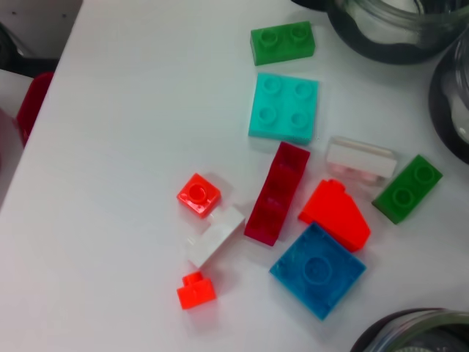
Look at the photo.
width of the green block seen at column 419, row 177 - 1.5 cm
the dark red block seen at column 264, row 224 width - 1.5 cm
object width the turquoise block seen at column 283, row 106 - 3.1 cm
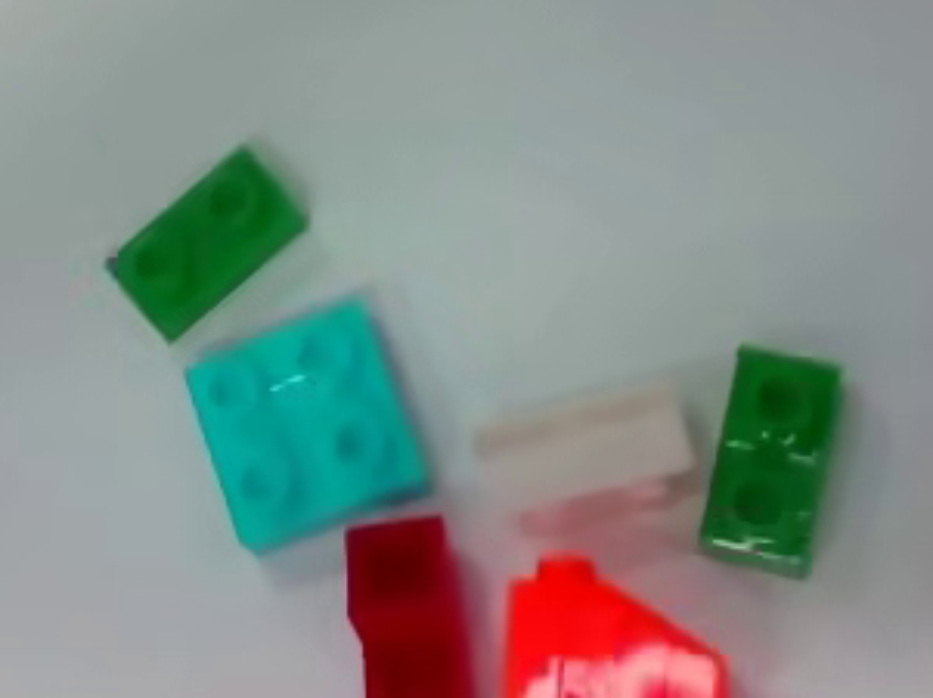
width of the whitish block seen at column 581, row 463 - 1.9 cm
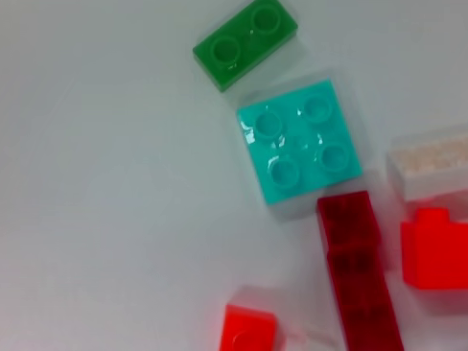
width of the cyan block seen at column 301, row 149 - 3.1 cm
